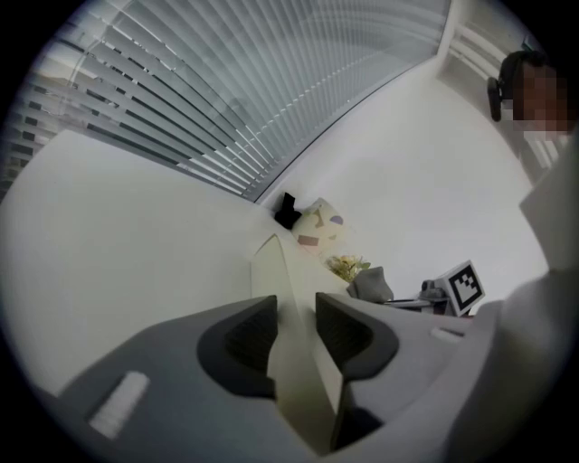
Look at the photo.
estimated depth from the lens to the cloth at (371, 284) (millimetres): 210
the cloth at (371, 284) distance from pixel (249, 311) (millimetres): 223
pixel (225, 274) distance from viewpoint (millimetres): 142
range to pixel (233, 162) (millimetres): 330
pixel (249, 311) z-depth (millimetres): 67
